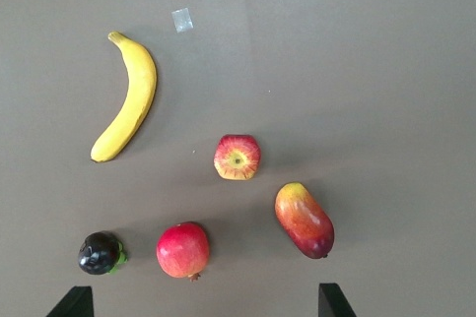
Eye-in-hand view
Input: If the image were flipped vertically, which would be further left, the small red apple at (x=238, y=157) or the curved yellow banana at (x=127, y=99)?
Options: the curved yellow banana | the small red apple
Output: the curved yellow banana
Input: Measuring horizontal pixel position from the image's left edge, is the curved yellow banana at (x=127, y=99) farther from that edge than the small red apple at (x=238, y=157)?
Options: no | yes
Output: no
